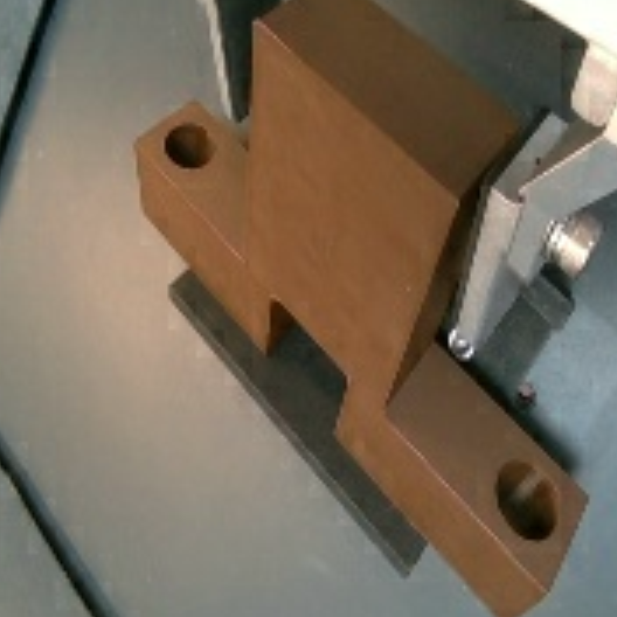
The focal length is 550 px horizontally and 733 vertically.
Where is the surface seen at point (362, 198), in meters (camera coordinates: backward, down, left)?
(-0.132, -0.020, -0.013)

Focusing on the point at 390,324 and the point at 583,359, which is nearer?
the point at 390,324

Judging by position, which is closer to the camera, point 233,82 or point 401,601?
point 233,82

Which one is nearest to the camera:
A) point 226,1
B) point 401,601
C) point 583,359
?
point 226,1

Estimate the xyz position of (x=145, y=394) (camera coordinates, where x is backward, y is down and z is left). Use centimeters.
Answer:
(-27.4, 3.2, 8.1)

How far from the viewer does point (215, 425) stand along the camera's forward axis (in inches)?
10.09

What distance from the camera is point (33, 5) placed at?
282 mm

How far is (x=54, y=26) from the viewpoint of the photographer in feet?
0.95

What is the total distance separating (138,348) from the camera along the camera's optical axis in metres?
0.27

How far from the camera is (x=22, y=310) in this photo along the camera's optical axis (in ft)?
1.02

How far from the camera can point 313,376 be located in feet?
0.68

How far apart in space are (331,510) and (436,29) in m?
0.15

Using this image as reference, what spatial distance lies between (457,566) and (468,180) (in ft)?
0.34

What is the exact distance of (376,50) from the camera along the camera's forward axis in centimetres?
13.2

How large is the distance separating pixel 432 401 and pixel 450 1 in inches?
4.45

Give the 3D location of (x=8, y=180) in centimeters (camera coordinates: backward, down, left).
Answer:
(-31.0, -5.4, 16.8)

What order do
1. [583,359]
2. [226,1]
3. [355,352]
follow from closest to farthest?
[226,1] → [355,352] → [583,359]

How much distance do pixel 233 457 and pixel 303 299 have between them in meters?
0.10

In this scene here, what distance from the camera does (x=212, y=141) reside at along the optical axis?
213 mm

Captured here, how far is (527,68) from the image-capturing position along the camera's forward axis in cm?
19.1

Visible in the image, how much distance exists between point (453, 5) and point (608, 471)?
0.14 meters

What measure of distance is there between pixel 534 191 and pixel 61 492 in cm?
28.4

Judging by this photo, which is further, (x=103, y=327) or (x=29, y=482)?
(x=29, y=482)
